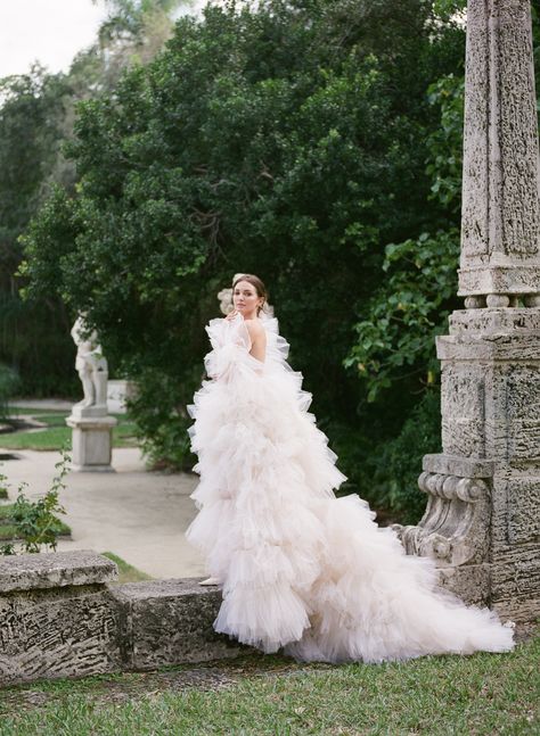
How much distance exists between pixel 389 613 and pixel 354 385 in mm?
6646

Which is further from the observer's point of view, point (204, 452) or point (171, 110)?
point (171, 110)

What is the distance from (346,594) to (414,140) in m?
6.24

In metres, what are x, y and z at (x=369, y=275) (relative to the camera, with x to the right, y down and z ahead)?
(1.04, -0.97, 10.45)

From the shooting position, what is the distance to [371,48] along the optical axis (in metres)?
10.6

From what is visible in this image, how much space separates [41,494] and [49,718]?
802 cm

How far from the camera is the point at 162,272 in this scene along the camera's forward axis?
9891 millimetres

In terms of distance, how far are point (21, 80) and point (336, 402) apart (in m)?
17.1

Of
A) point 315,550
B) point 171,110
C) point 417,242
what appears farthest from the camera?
point 171,110

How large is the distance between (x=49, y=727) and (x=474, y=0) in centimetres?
411

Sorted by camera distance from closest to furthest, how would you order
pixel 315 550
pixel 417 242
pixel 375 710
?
pixel 375 710, pixel 315 550, pixel 417 242

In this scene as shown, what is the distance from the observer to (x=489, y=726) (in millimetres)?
3748

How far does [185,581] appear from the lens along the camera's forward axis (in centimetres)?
489

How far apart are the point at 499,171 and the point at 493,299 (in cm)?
66

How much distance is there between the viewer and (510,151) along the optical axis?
5141 millimetres

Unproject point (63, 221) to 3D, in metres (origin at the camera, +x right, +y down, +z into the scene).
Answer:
(-2.34, -1.66, 11.29)

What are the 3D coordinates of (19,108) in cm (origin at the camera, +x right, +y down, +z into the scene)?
(-615, -639, 2455)

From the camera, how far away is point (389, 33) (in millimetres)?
10547

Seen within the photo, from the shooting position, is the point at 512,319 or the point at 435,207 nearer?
the point at 512,319

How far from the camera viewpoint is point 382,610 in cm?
472

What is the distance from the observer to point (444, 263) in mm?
8547

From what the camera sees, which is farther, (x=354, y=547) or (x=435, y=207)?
(x=435, y=207)

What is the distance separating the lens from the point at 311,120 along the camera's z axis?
9617 millimetres
